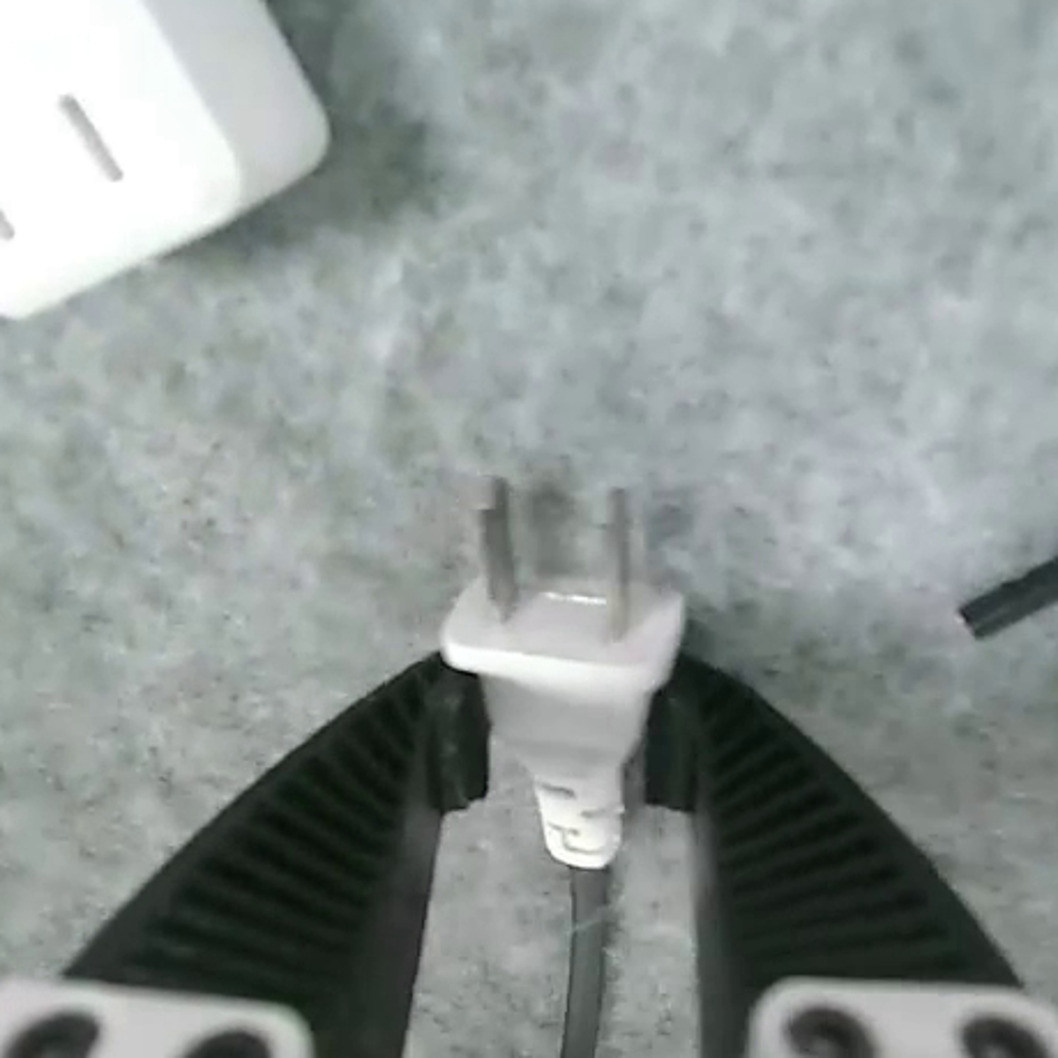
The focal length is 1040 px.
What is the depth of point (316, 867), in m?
0.09
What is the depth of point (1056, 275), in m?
0.09
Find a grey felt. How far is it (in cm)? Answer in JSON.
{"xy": [900, 266], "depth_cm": 8.9}
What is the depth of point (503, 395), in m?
0.10
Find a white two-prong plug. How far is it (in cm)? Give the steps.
Position in the image: (572, 658)
Edges: (444, 634), (652, 695)
Size in pixels = √((652 − 444)² + (695 − 634)²) = 217 px
True size ≈ 2.3 cm
Depth = focal length × true size / size in pixels = 1040 × 2.3 / 217 = 11.0 cm
